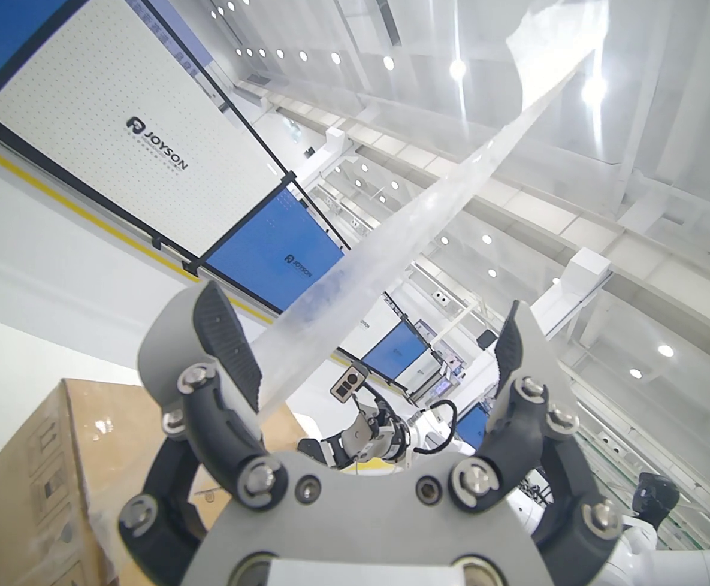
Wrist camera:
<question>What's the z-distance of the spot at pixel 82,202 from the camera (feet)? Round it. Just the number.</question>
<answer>6</answer>
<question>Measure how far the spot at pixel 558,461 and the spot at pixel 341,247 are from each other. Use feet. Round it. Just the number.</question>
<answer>10</answer>
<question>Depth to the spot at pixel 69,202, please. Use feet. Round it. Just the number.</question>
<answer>6</answer>
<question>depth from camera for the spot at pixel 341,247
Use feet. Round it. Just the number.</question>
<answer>10</answer>
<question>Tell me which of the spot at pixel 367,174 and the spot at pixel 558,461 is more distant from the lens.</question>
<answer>spot at pixel 367,174</answer>
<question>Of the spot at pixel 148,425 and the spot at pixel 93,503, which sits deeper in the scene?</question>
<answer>spot at pixel 148,425</answer>
